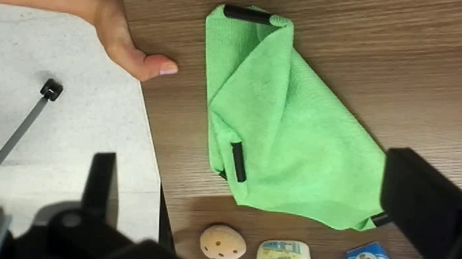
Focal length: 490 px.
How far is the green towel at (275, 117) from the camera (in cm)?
49.3
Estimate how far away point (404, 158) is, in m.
0.15
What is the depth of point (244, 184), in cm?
55.5
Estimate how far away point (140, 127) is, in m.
1.51
